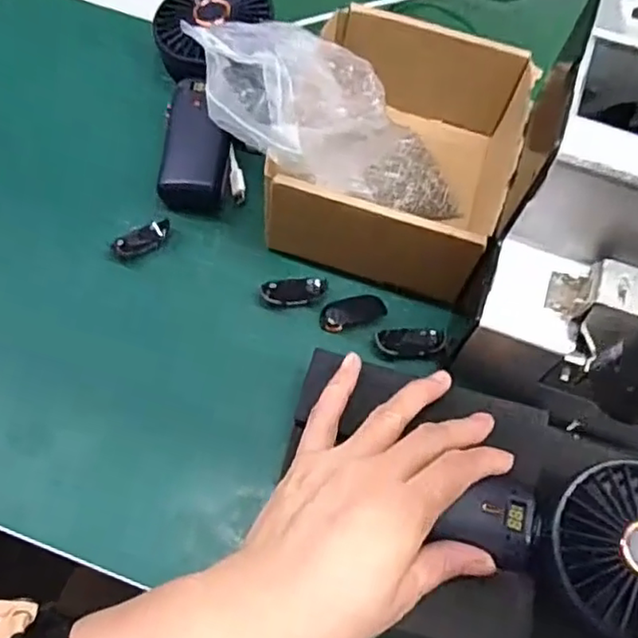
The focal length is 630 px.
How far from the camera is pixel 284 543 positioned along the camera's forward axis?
0.269 metres

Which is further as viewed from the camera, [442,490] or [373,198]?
[373,198]

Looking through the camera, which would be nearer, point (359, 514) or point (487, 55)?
point (359, 514)

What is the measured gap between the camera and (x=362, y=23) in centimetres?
45.8

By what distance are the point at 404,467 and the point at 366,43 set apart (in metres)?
0.313

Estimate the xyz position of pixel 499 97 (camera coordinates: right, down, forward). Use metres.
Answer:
(0.126, -0.154, 0.470)

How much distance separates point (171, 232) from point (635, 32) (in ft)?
0.935

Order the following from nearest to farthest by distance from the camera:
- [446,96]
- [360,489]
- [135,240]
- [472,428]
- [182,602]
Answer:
[182,602] < [360,489] < [472,428] < [135,240] < [446,96]

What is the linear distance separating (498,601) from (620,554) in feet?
0.200

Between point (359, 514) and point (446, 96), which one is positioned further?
point (446, 96)

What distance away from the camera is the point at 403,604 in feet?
0.900

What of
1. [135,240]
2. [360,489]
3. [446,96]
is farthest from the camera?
[446,96]

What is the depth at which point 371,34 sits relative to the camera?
46.3 cm

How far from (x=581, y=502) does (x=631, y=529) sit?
0.025 m

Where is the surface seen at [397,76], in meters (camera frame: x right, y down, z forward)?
(0.055, -0.173, 0.477)

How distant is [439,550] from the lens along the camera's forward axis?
11.59 inches

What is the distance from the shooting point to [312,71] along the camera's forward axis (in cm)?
39.1

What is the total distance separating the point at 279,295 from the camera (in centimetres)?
41.2

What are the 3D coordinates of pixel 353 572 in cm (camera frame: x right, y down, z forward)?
(1.4, 10.7, 26.2)

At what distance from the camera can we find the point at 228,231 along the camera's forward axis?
1.433 ft

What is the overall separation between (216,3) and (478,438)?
1.156 feet

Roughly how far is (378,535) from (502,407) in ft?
0.421

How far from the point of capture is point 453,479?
0.292 m
